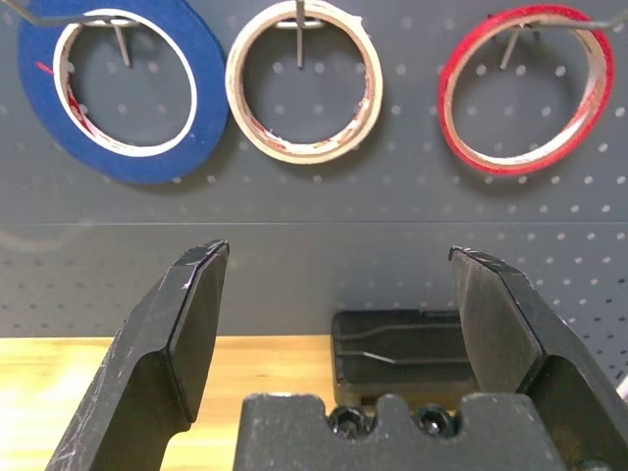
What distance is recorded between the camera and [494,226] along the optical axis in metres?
0.301

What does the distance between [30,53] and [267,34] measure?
13.2cm

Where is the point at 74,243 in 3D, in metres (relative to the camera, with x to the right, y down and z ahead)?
(-0.185, 0.007, 0.304)

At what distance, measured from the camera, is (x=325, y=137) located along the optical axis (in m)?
0.253

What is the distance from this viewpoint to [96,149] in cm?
24.3

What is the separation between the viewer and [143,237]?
30.2 cm

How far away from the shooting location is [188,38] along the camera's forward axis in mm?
210

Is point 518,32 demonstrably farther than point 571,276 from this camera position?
No

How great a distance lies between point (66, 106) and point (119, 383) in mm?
220

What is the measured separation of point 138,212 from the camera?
0.289m

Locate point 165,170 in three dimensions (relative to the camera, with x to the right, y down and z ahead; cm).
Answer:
(-9.4, -4.2, 25.3)

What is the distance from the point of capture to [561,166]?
27.3 cm

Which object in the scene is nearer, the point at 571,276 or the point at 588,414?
the point at 588,414

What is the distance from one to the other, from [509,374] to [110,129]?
254mm

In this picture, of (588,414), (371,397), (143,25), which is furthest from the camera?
(371,397)

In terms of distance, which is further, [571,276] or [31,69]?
[571,276]

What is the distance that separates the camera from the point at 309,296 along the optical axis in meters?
0.338

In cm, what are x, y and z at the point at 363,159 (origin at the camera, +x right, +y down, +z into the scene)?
(3.8, -5.2, 26.7)

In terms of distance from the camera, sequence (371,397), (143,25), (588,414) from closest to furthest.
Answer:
(588,414) < (143,25) < (371,397)

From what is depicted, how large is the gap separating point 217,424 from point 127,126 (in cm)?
22.7

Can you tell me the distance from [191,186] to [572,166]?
27.2 cm

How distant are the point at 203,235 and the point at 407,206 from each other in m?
0.157

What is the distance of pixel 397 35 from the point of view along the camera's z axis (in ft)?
0.740
